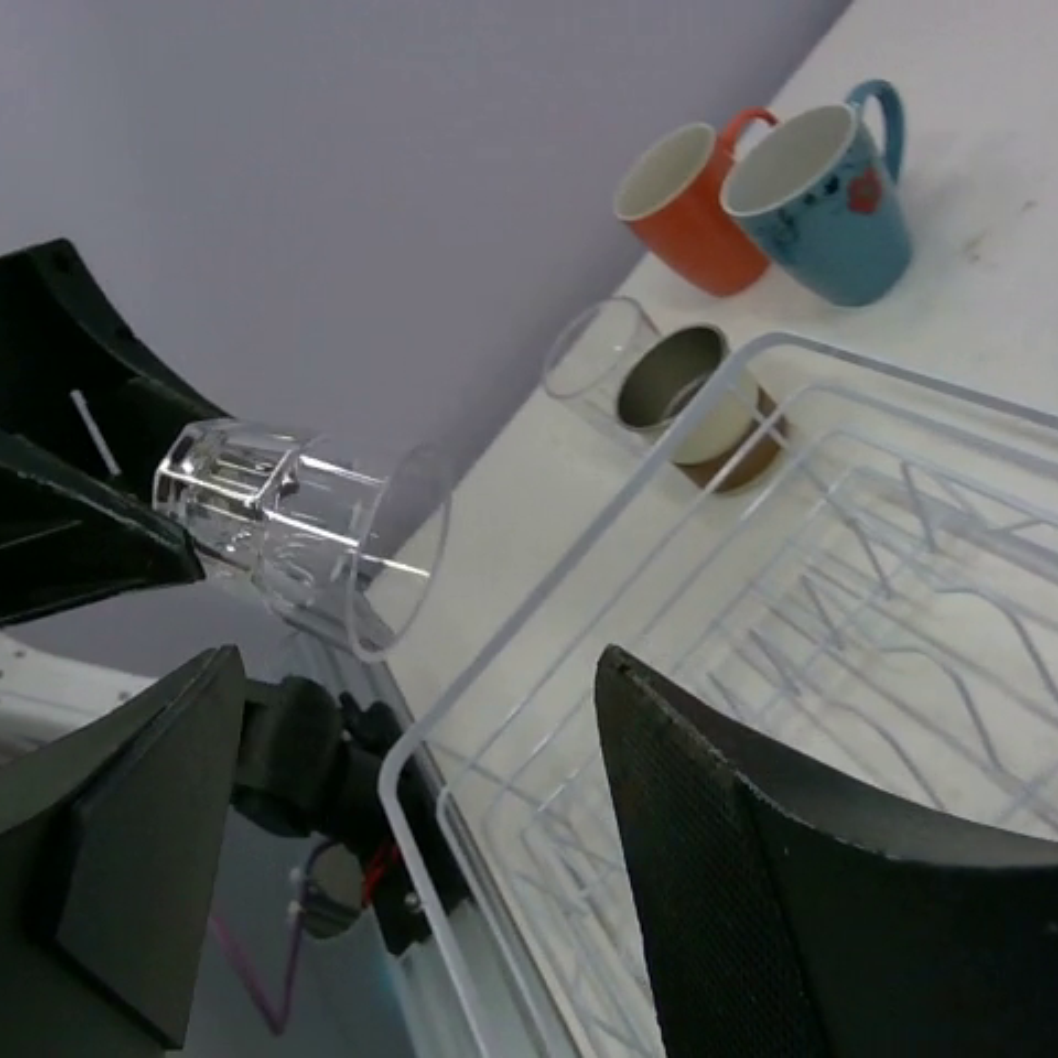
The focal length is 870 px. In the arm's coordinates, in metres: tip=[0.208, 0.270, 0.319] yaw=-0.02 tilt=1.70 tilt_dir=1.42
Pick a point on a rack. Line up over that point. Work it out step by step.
Rack: pixel (893, 607)
Spot straight below the gripper: below the picture
Error right in the picture ~ 0.027 m
Error up in the picture ~ 0.198 m
Picture right, in the arm's axes = (cos(yaw), sin(yaw)) = (cos(-0.02), sin(-0.02)) = (1.000, -0.020)
Picture up, in the arm's axes = (-sin(yaw), cos(yaw)) = (0.020, 1.000)
Move = error right * picture right + error up * picture up = 0.027 * (1.000, -0.020) + 0.198 * (0.020, 1.000) = (0.031, 0.197) m
Goal = tip + move = (0.208, 0.270) + (0.031, 0.197) = (0.239, 0.467) m
Length of the move = sqrt(0.031**2 + 0.197**2) = 0.199 m
Lined up before the move (within 0.02 m)? 0.199 >= 0.02, so no
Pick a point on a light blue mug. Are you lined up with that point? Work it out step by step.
Light blue mug: pixel (810, 192)
Spot straight below the gripper: below the picture
Error right in the picture ~ 0.113 m
Error up in the picture ~ 0.379 m
Picture right, in the arm's axes = (cos(yaw), sin(yaw)) = (cos(-0.02), sin(-0.02)) = (1.000, -0.020)
Picture up, in the arm's axes = (-sin(yaw), cos(yaw)) = (0.020, 1.000)
Move = error right * picture right + error up * picture up = 0.113 * (1.000, -0.020) + 0.379 * (0.020, 1.000) = (0.121, 0.377) m
Goal = tip + move = (0.208, 0.270) + (0.121, 0.377) = (0.329, 0.647) m
Length of the move = sqrt(0.121**2 + 0.377**2) = 0.396 m
Lined up (within 0.02 m)? 0.396 >= 0.02, so no
